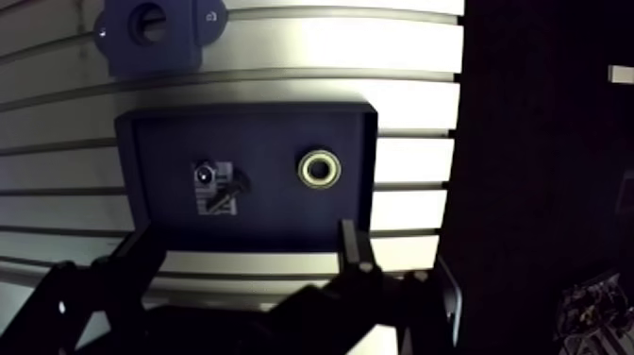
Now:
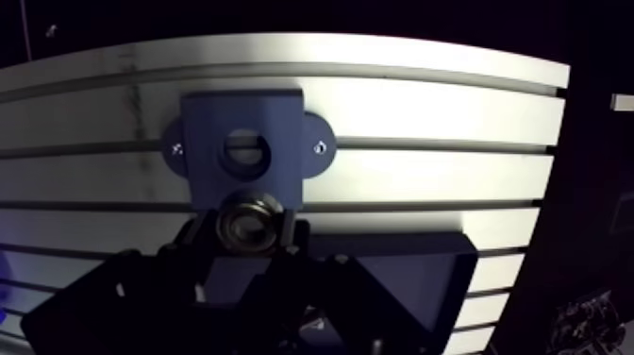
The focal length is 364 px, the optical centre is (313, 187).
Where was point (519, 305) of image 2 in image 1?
[522, 287]
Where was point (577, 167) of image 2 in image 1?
[576, 140]
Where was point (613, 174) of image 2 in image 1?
[615, 149]
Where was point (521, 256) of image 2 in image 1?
[450, 142]
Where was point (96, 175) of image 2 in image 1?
[48, 69]
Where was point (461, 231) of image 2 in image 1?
[367, 102]
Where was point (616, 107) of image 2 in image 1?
[613, 78]
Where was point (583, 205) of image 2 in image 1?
[585, 181]
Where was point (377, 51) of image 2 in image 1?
out of view
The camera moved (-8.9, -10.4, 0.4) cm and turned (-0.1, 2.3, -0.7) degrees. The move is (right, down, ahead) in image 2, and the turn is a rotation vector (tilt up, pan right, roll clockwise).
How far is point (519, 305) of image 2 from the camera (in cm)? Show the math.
Match in image 1: (522, 287)
Lens distortion: too large to triangulate
Estimated depth ≈ 164.1 cm
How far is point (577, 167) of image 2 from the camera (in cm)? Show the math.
Match in image 1: (576, 140)
Lens distortion: too large to triangulate
Estimated depth ≈ 132.4 cm
